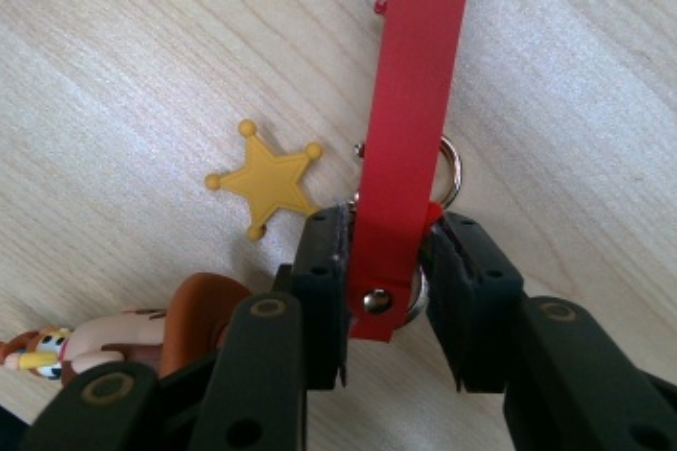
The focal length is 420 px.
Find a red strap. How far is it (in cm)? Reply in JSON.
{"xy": [424, 22], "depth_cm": 7.7}
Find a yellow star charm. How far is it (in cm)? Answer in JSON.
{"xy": [265, 179], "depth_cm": 10.5}
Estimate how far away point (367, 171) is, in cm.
8.5
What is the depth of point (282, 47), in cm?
10.0
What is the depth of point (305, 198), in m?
0.106
